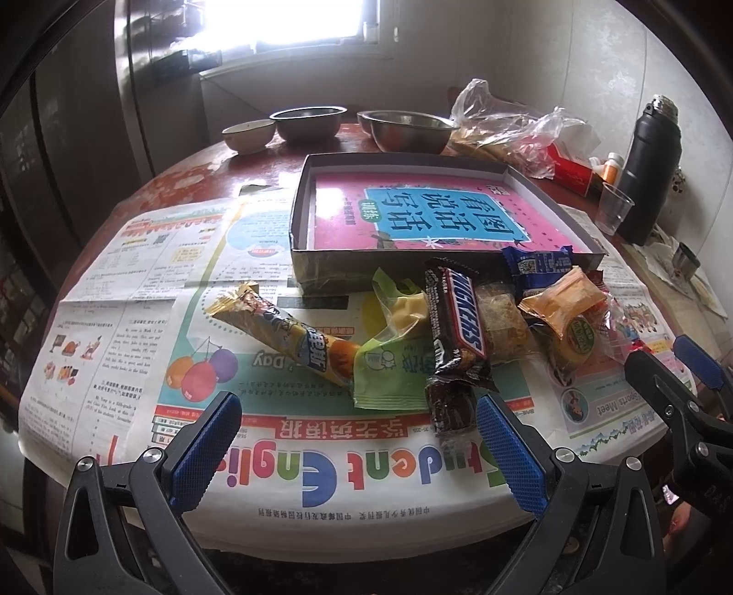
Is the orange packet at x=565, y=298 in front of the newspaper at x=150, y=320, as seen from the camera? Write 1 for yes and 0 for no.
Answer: 1
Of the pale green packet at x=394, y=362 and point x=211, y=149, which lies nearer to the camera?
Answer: The nearer one is the pale green packet at x=394, y=362.
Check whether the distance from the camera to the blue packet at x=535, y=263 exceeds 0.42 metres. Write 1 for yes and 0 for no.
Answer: 0
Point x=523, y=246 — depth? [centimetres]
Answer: 24.8 centimetres, roughly.
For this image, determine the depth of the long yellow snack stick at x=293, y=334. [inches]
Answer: That's 5.9 inches.
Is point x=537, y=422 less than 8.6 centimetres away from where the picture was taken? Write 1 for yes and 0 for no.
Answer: 0
